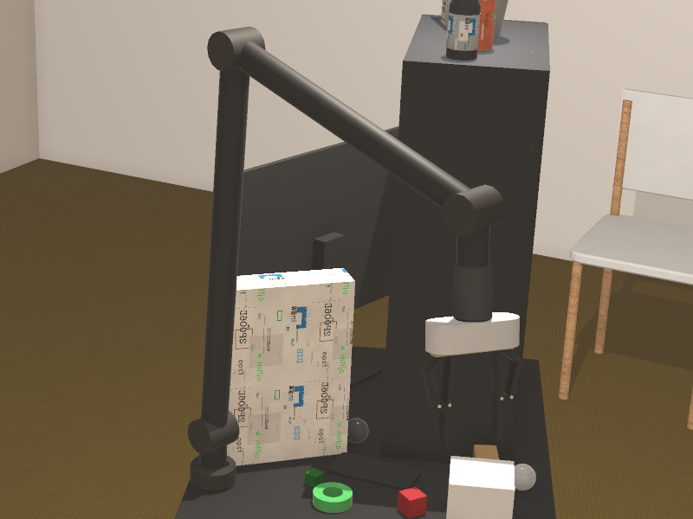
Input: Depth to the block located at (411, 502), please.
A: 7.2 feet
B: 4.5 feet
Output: A
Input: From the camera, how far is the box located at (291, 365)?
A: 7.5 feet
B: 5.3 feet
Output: A
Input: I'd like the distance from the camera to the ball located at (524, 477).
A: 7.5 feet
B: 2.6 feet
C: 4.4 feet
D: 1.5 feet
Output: A
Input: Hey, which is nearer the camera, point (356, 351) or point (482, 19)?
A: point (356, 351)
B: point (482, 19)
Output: B
